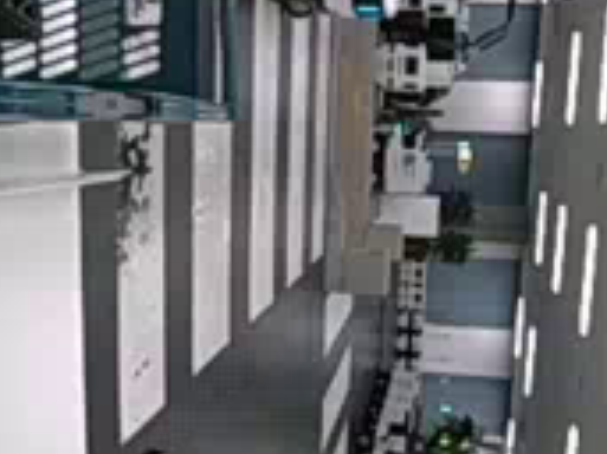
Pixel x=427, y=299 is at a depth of 1402.2 centimetres.
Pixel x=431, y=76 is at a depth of 965.1 centimetres.
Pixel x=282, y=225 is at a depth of 491.3 centimetres.
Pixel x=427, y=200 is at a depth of 1130.9 centimetres.
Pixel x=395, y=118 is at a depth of 946.0 centimetres.
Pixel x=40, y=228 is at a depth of 57.9 centimetres.
